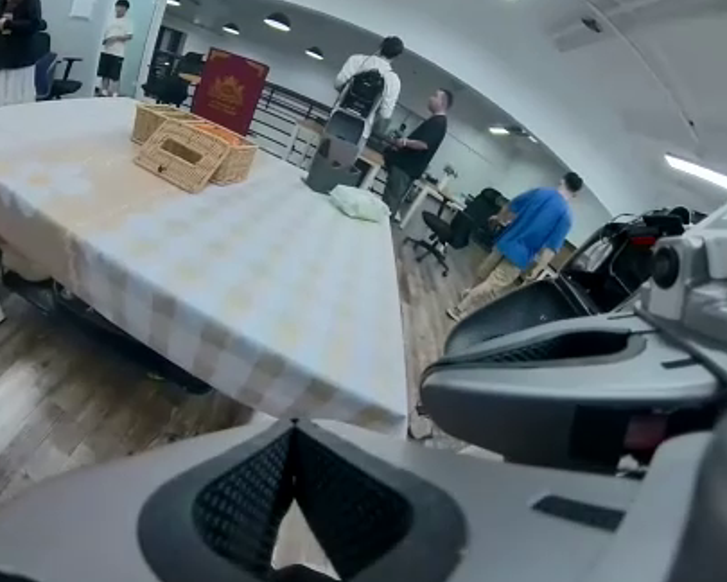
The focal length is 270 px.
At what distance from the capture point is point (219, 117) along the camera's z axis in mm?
632

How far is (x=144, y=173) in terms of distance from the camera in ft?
1.253

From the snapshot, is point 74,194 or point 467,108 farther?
point 467,108

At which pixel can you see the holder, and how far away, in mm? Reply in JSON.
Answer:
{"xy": [183, 153], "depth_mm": 424}

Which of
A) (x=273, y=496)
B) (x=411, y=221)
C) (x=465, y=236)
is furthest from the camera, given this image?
(x=411, y=221)

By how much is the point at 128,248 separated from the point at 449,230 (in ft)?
11.325

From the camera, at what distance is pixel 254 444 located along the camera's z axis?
8.0 centimetres

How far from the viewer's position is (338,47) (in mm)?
3629

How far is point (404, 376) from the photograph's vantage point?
373 mm

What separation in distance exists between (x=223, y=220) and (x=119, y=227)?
0.174 metres

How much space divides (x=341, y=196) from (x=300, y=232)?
286mm

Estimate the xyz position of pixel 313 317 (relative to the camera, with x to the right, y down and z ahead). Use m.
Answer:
(-0.066, 0.035, 0.358)

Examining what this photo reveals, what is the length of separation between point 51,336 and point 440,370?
127.1 cm

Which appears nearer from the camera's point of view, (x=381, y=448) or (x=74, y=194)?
(x=381, y=448)

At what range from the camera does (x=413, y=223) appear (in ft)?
13.439

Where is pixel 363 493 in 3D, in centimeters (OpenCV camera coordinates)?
(0.3, 5.7, 6.8)

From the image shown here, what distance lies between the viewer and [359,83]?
168.6cm

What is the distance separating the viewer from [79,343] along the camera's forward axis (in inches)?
25.75
